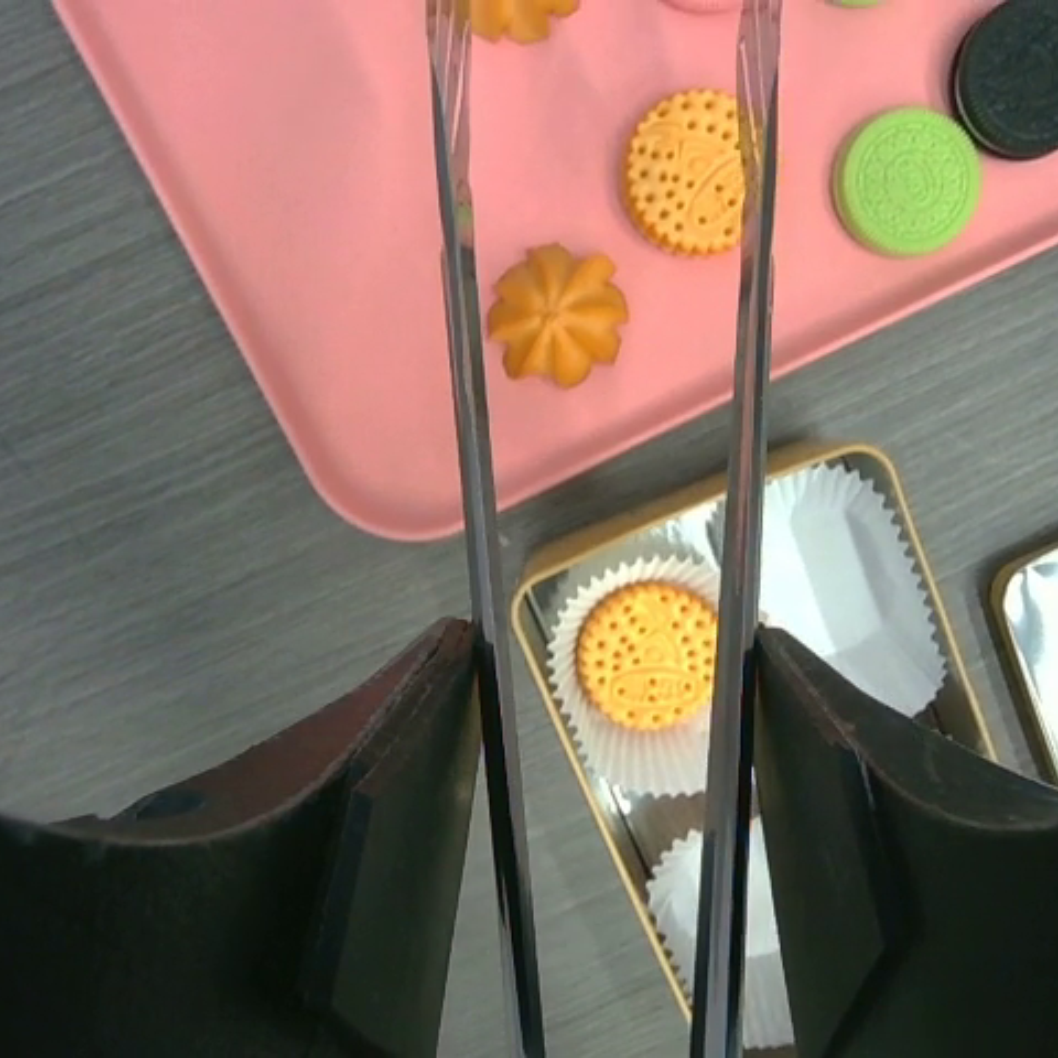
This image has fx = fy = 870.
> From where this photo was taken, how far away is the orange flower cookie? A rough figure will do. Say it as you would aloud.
ten inches
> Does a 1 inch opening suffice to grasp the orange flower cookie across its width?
no
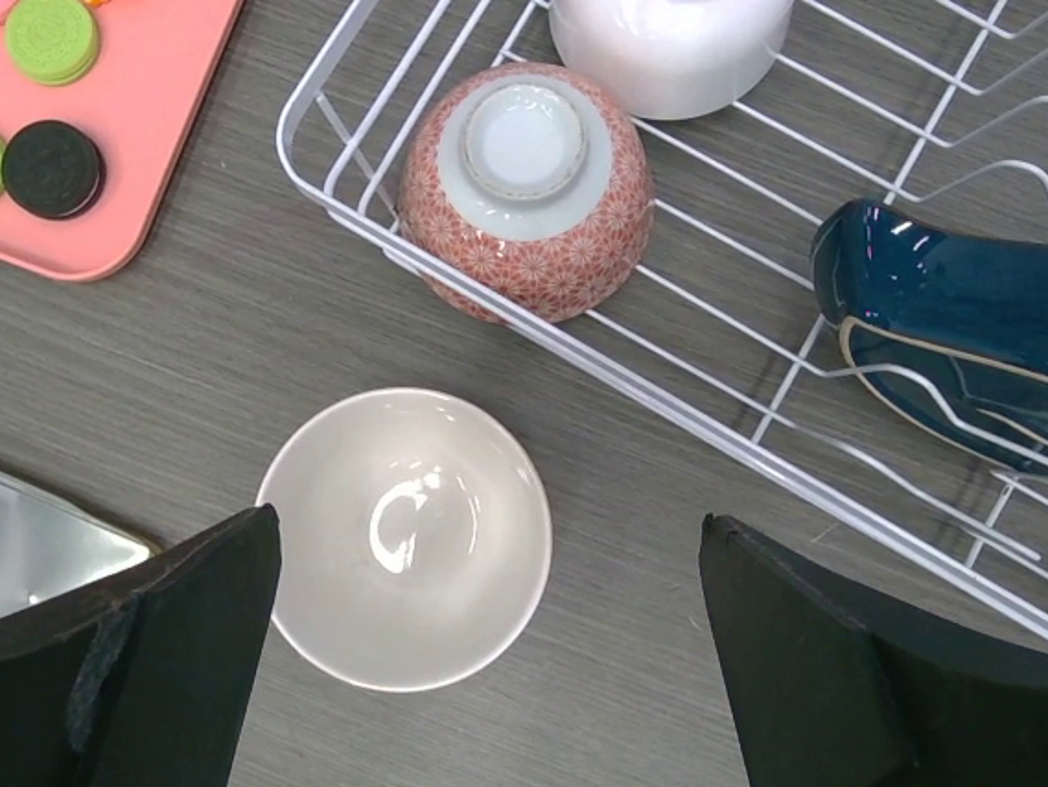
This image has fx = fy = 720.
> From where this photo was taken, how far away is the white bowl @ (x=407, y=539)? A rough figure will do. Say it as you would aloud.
thirteen inches
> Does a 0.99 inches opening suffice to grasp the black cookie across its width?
no
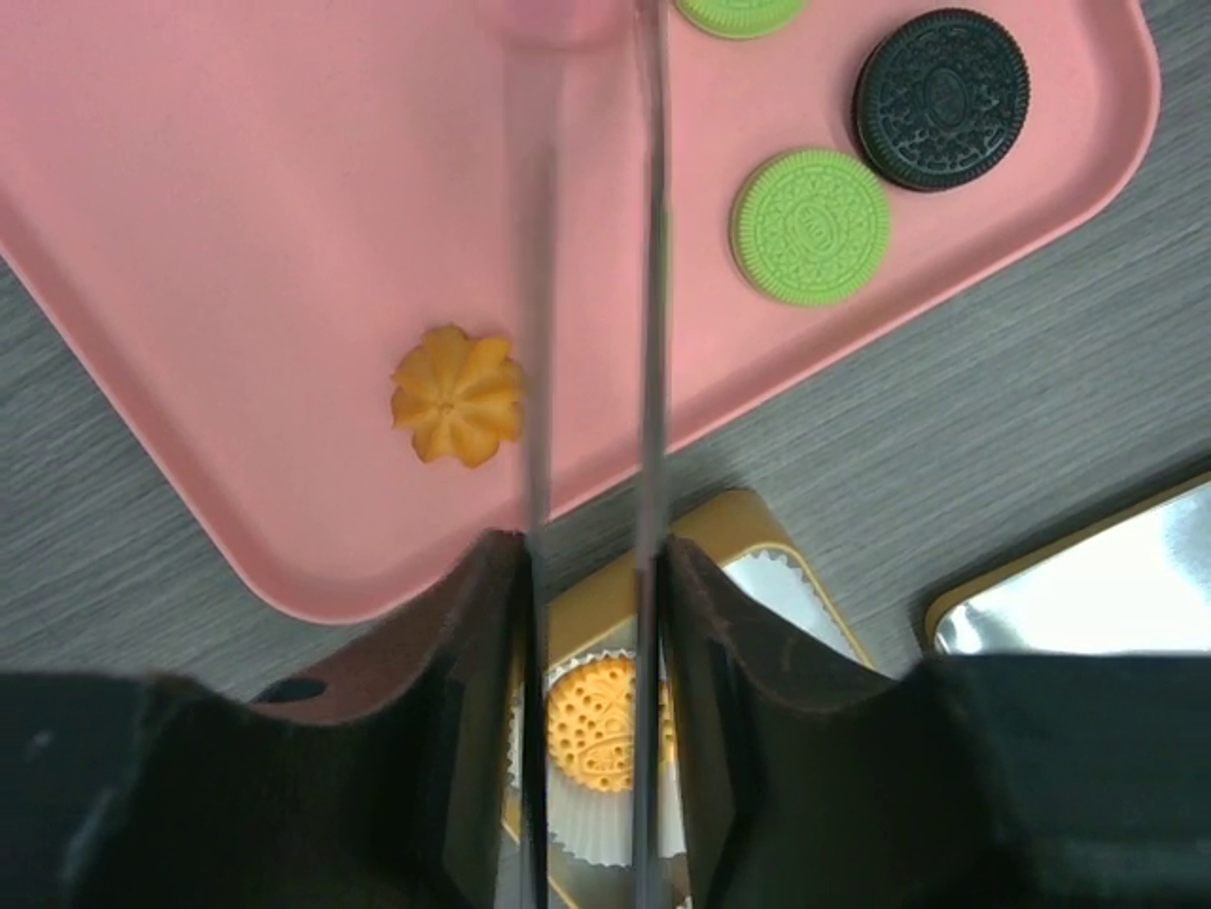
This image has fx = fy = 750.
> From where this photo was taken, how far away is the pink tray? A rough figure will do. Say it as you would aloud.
nine inches
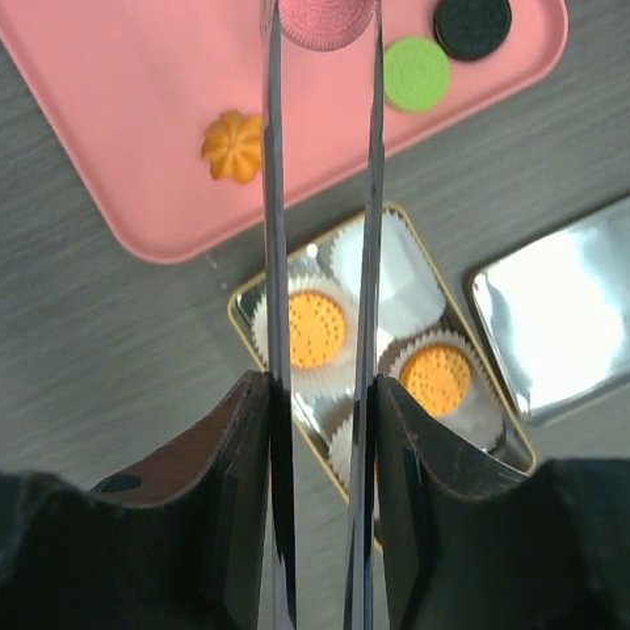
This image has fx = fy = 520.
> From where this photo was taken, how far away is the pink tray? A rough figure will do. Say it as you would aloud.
twelve inches
